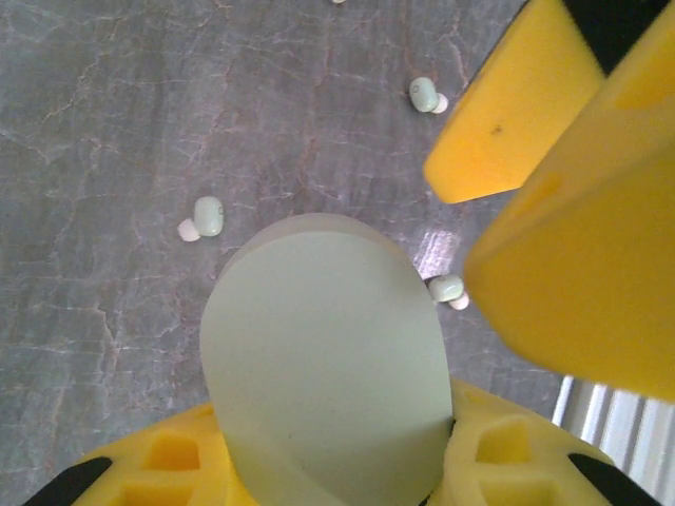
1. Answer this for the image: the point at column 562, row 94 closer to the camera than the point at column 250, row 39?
yes
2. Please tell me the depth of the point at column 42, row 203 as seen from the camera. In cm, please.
21 cm
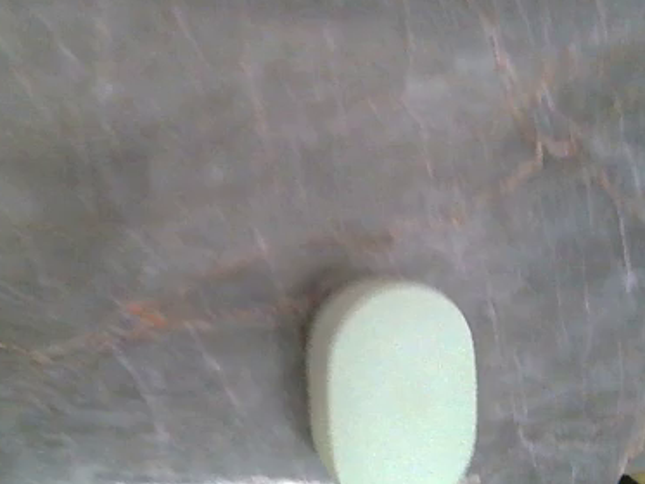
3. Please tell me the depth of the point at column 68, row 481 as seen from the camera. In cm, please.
17 cm
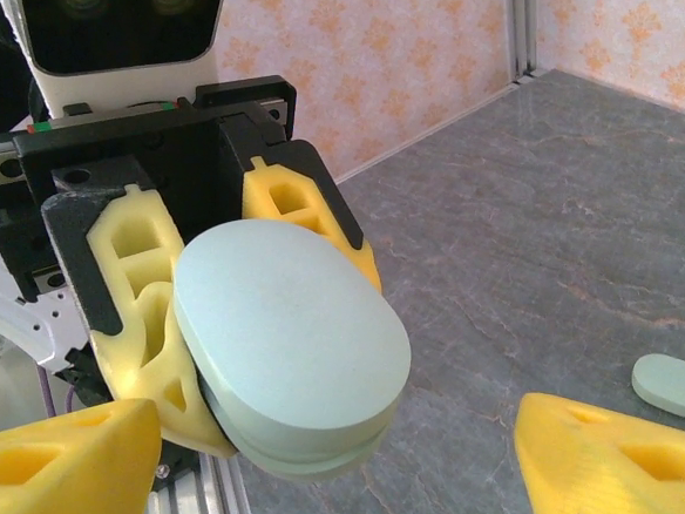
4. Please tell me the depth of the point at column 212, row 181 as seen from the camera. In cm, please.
15 cm
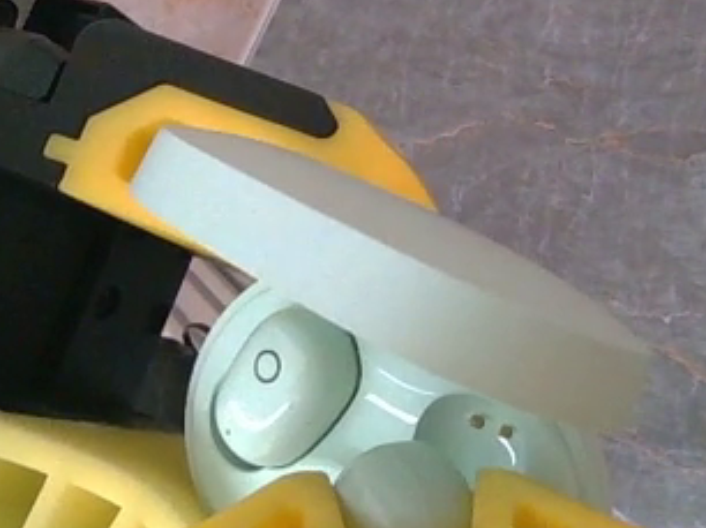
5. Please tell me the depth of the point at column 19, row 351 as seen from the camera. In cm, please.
16 cm
